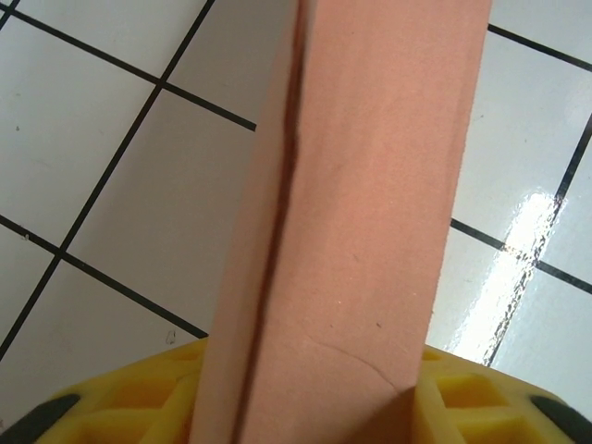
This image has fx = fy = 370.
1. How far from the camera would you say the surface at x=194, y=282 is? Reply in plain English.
The camera is separated from the surface at x=194, y=282 by 173 millimetres.
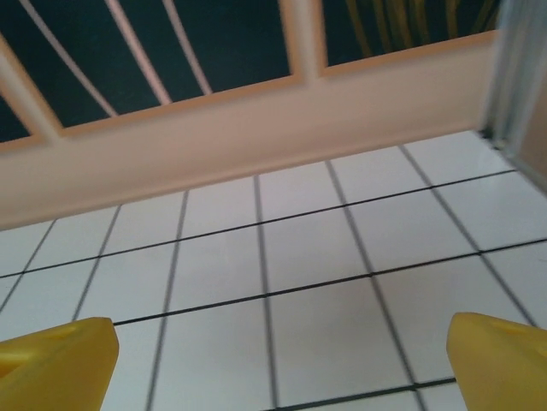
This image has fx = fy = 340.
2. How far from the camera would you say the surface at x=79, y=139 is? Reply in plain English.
The camera is separated from the surface at x=79, y=139 by 450 millimetres.
